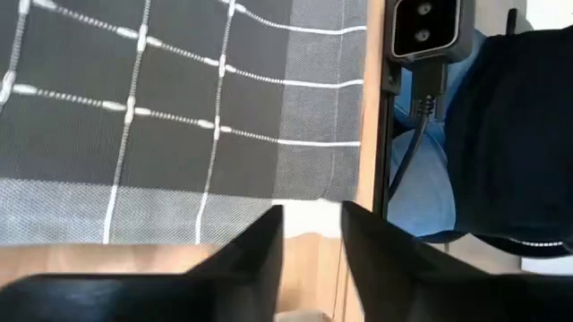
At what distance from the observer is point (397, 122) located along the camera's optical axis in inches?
9.16

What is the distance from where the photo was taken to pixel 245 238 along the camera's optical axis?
7.3cm

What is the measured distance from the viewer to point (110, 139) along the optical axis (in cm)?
11.0

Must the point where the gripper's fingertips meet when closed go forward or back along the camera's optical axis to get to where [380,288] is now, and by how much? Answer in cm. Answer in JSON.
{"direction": "back", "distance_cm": 3.6}

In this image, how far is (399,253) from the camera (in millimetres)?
66

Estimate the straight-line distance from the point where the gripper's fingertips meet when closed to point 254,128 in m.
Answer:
0.06

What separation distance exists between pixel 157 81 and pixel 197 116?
0.02m

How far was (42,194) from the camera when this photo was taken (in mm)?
98

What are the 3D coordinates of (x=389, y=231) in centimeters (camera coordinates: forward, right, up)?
(7.9, 2.7, -1.8)

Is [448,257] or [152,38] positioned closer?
[448,257]

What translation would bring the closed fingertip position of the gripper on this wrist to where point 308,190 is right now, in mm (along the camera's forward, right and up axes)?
(66, 2, 3)

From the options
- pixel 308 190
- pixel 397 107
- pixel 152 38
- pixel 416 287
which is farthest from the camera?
pixel 397 107

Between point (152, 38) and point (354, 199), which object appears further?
point (354, 199)

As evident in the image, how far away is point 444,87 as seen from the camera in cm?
19.6

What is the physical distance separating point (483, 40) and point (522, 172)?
295mm

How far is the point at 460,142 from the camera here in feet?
1.74

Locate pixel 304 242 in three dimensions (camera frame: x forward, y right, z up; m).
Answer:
(0.175, 0.010, -0.048)

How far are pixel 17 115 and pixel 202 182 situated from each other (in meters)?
0.07

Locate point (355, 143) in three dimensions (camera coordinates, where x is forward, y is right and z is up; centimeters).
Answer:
(20.2, 4.7, 1.4)

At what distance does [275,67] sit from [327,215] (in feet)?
0.31

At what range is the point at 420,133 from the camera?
20.6cm

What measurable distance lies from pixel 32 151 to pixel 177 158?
0.158ft

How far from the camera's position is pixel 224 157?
0.14m

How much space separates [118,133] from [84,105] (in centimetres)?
1.5

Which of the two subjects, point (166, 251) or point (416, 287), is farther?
point (166, 251)

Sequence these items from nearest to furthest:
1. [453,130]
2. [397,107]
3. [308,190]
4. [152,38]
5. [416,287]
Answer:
[416,287]
[152,38]
[308,190]
[397,107]
[453,130]

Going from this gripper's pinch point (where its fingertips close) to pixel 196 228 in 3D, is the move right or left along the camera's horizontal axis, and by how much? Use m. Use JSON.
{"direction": "left", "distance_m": 0.052}
